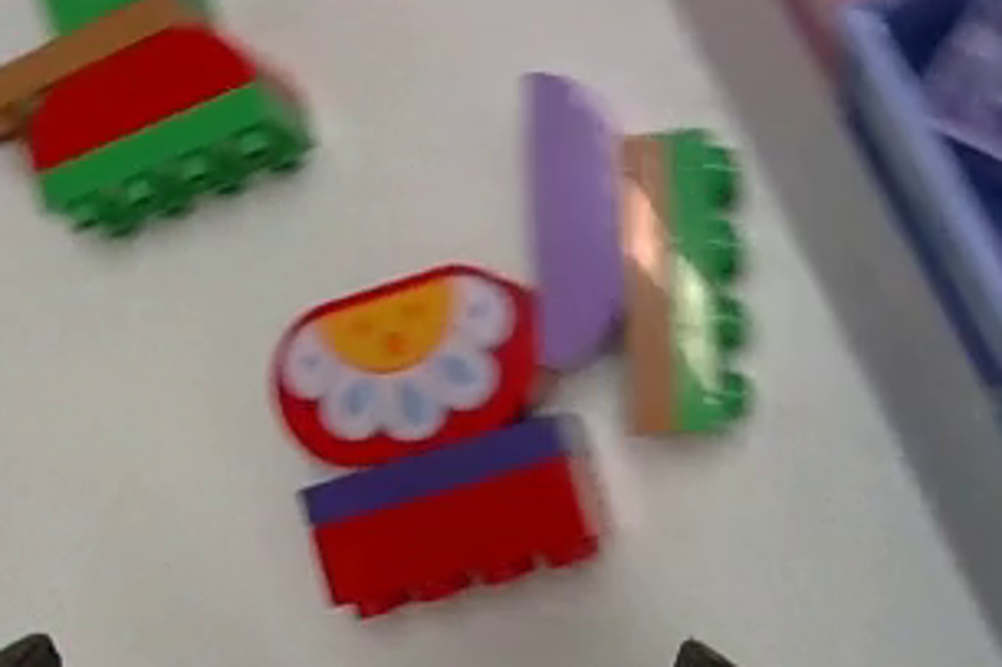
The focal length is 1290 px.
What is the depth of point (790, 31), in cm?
29.1
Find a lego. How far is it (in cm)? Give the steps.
Position in the image: (409, 363)
Opposite edges: (276, 406), (534, 327)
Size in pixels = sqrt((534 - 276)^2 + (406 - 327)^2) = 270 px
True size: about 6.3 cm
Depth = focal length * true size / size in pixels = 1290 * 6.3 / 270 = 30.1 cm
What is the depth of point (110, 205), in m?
0.318
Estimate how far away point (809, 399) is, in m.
0.296
